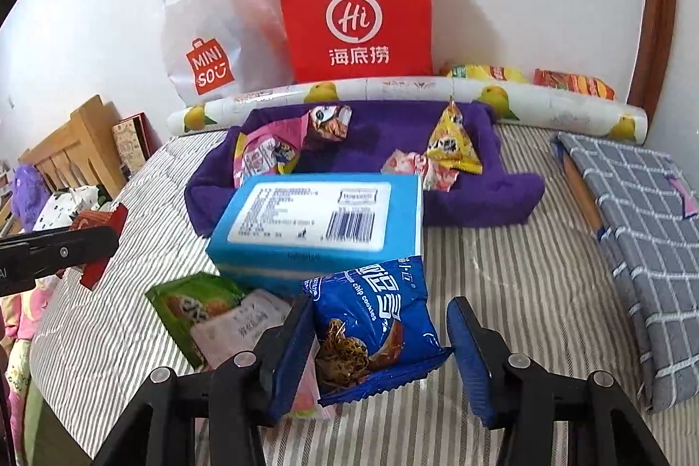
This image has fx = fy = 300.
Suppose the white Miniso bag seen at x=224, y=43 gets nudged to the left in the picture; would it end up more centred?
no
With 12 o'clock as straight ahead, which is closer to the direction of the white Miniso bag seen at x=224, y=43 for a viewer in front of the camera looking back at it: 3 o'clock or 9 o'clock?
3 o'clock
